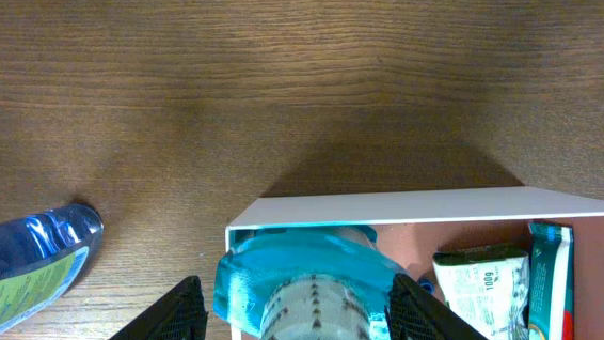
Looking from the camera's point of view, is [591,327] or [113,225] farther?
[113,225]

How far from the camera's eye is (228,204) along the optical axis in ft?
0.84

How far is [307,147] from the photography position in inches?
9.90

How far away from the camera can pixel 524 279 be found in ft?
0.71

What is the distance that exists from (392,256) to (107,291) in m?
0.22

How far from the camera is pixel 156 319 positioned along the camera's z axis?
6.9 cm

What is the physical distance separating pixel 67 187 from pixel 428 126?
0.899ft

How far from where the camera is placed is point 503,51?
0.789 feet

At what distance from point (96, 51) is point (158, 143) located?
0.272 ft

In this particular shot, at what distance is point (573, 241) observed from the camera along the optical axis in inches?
7.93

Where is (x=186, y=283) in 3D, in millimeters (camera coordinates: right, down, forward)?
(-29, 29, 87)

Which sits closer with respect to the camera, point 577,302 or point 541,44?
point 577,302

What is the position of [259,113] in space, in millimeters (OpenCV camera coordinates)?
(-31, -41, 252)

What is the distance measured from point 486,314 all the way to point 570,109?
0.15 metres

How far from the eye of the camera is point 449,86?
9.60 inches

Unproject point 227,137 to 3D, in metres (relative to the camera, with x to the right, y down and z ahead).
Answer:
(-0.054, -0.024, 0.254)

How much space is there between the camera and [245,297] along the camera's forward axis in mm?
131

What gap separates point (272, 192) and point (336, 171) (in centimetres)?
4.9

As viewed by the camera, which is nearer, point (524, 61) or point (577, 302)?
point (577, 302)

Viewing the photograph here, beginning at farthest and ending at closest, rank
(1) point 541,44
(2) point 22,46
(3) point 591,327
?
(2) point 22,46 → (1) point 541,44 → (3) point 591,327

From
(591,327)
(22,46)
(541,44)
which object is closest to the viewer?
(591,327)

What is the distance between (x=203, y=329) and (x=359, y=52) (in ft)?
0.68

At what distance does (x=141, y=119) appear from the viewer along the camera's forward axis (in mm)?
257
